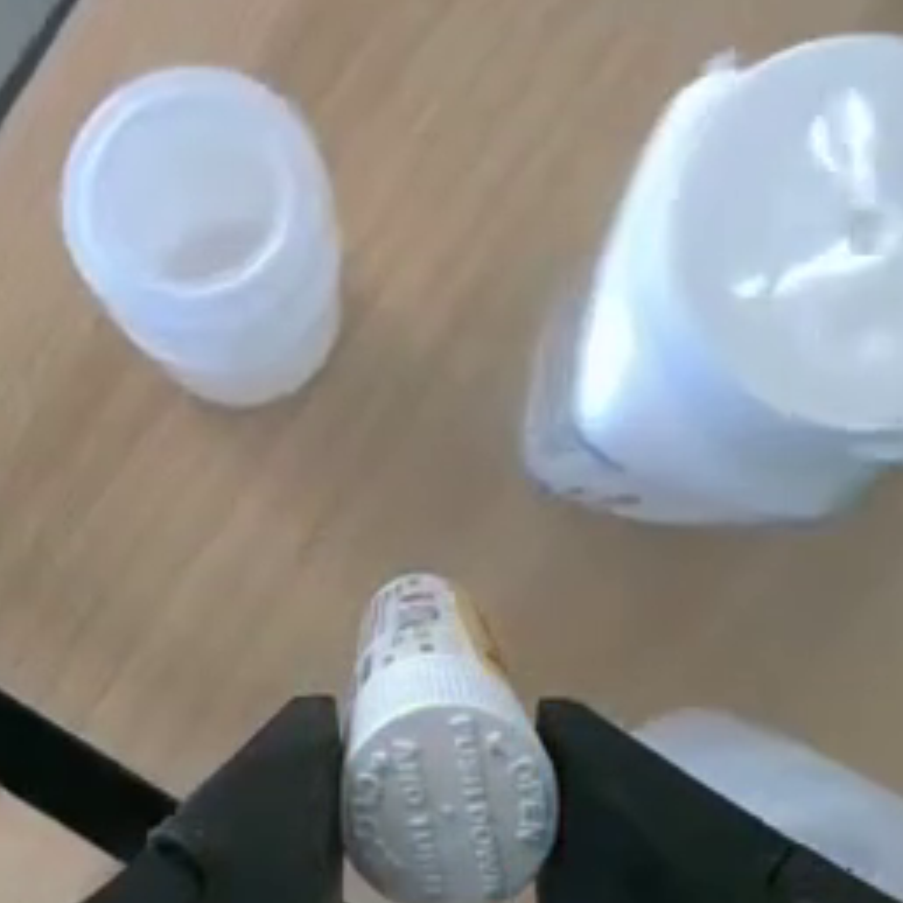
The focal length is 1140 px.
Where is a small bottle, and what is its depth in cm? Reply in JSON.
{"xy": [449, 764], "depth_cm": 9.1}
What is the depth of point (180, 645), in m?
0.19
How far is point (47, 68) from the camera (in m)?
0.19
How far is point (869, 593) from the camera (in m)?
0.19
